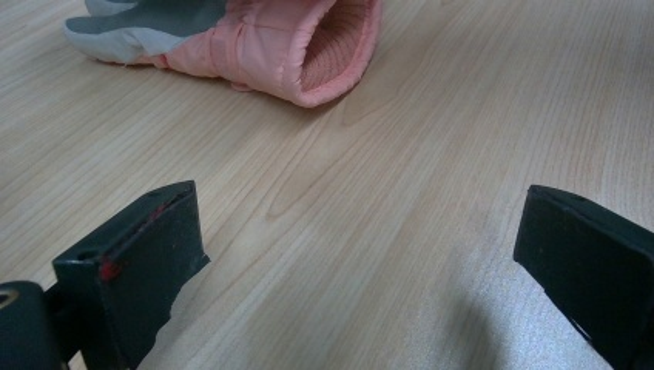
1. How much distance separates the camera from the spot at (352, 309), in cm? Tell me briefly.
11.2 cm from the camera.
2. what's the real distance the spot at (23, 156) to the spot at (415, 174)
Use cm. Tell me briefly.
About 19.7 cm apart.
3. Which one is farther, camera-wise: the spot at (415, 174) or the spot at (503, 37)? Tell me briefly.
The spot at (503, 37) is more distant.
4. How much distance separates the camera from the spot at (17, 16), in cm? Tell me briefly.
Maybe 27.5 cm.
5. In three-dimensional space, how far apart are the spot at (463, 124) and the spot at (17, 16), in cm? Tell me briefly.
Close to 35.7 cm.
6. How far off is the spot at (446, 153) from whoever took this picture, in cm? Tell me briefly.
Approximately 14.8 cm.
7. Tell me the distance between the camera and the spot at (463, 124). Use cm. Tell me briefly.
I'd say 15.8 cm.
8. Check whether the distance from the camera to the spot at (23, 156) is below 40 cm. True or false?
true
